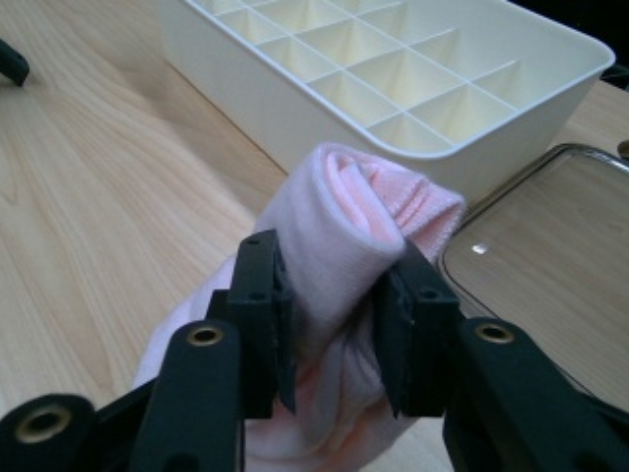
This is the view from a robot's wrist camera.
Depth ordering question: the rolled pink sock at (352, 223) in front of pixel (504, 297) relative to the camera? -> yes
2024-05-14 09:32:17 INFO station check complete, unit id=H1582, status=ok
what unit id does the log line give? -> H1582
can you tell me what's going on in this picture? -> a black two-fingered gripper is pinching some folded pink fabric above a light wood-grain surface, with an off-white compartment box behind it.
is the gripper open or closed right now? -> closed on something
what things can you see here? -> a folded pink cloth item in a black gripper, a cream divided box, a clear-looking tray or lid and a wood-grain table.
